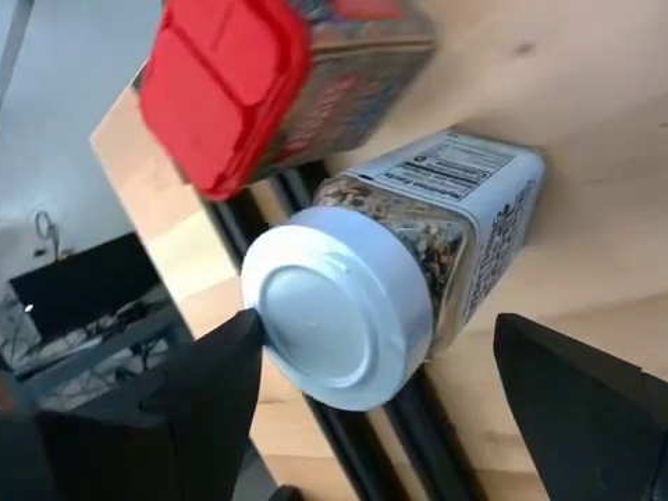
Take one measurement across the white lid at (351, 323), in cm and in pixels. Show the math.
Real size ≈ 4.1 cm
Opposite edges: (290, 219), (393, 394)
Size in pixels = √((393 − 290)² + (394 − 219)²) = 203 px
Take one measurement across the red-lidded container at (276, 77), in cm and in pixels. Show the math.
Real size ≈ 9.0 cm
Opposite edges: (141, 99), (395, 99)
Size in pixels = 395 − 141 = 254 px
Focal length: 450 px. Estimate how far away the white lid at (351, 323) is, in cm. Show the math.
Depth = focal length × real size ÷ size in pixels = 450 × 4.1 ÷ 203 = 9.1 cm
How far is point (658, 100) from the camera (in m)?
0.130
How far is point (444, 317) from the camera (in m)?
0.101
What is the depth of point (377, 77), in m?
0.144
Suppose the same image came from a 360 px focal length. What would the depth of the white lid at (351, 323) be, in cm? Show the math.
Depth = focal length × real size ÷ size in pixels = 360 × 4.1 ÷ 203 = 7.3 cm
